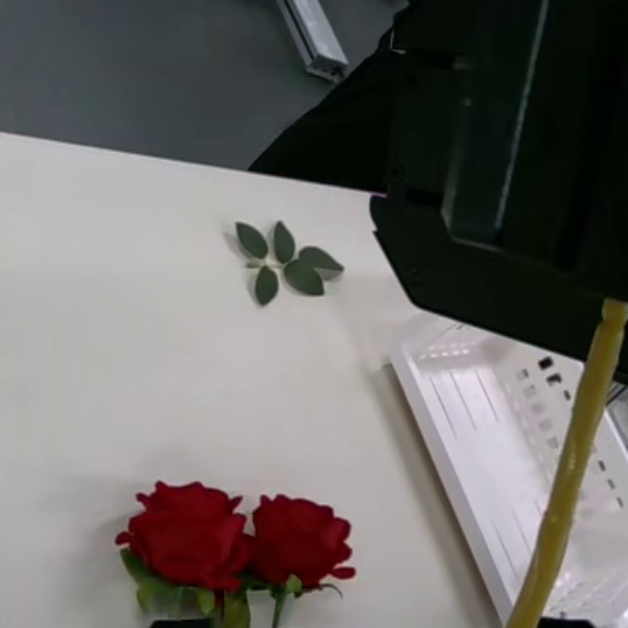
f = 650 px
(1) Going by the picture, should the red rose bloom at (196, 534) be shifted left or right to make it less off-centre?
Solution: Right
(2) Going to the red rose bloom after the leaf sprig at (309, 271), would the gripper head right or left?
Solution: Left
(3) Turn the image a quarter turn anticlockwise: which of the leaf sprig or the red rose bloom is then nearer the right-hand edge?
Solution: The red rose bloom
